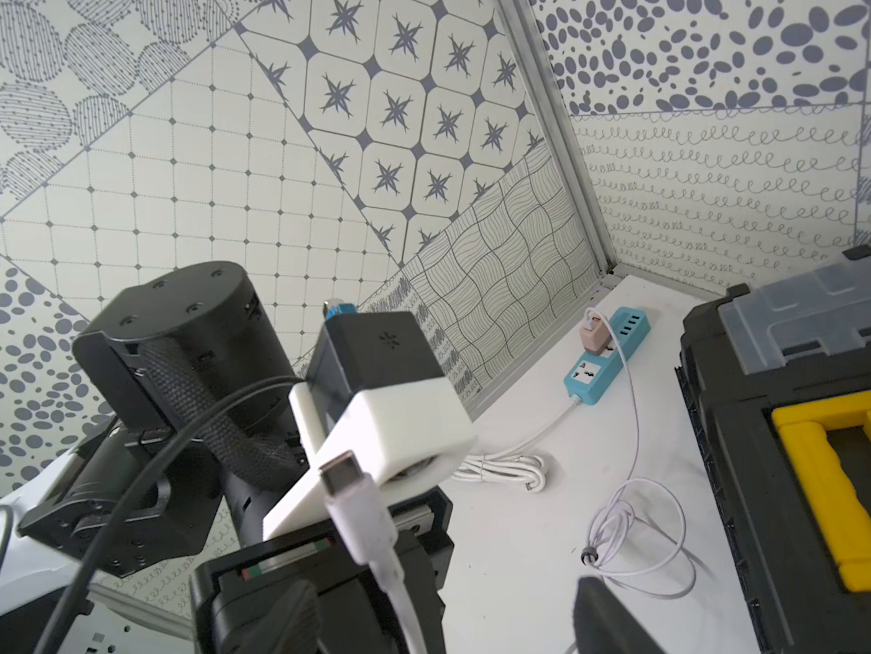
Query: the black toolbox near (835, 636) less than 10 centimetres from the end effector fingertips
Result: No.
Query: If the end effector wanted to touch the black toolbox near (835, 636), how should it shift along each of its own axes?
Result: 21.5 centimetres right, 13.9 centimetres down, 8.3 centimetres forward.
